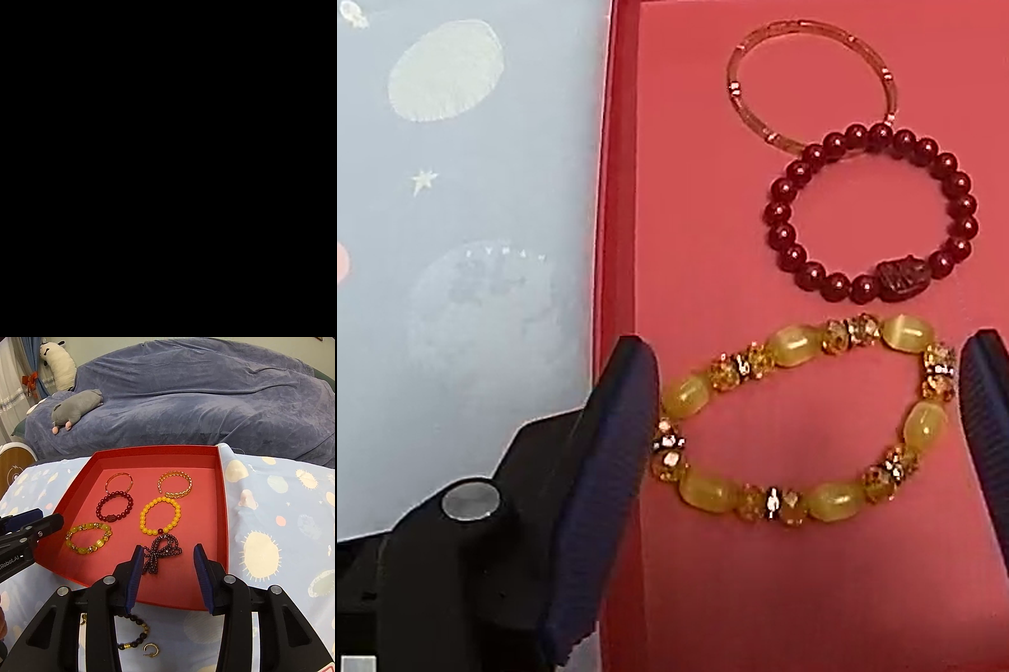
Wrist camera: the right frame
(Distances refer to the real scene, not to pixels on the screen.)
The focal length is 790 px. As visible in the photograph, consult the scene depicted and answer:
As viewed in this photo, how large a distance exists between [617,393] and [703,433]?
96 mm

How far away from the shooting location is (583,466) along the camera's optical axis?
9.5 cm

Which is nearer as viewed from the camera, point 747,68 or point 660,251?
point 660,251

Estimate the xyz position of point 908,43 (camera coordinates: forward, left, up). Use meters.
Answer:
(0.256, -0.084, 0.104)

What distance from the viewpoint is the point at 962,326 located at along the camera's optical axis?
209 millimetres

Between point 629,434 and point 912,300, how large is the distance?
0.426 feet

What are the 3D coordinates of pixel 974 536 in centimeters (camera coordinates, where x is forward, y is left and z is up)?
(18.5, -7.3, -5.4)

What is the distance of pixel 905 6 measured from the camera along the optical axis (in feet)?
0.863

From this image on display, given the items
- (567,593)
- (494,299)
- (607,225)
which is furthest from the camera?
(494,299)

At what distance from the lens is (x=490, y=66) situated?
267mm

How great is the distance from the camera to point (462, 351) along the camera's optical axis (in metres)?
0.219

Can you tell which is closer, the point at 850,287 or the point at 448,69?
the point at 850,287

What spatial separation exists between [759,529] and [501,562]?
118 millimetres

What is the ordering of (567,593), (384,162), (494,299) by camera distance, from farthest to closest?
(384,162) > (494,299) > (567,593)

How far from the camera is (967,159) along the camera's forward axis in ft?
0.764

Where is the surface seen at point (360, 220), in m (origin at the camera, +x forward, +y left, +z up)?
(0.240, 0.103, 0.032)

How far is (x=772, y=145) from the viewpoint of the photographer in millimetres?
240

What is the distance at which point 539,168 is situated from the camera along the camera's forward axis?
24.5 centimetres

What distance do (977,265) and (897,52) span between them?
0.291 ft

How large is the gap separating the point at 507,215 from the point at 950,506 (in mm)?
152

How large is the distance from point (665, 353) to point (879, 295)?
0.061m

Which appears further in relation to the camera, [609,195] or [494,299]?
[494,299]

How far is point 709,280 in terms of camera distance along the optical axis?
22.2 centimetres
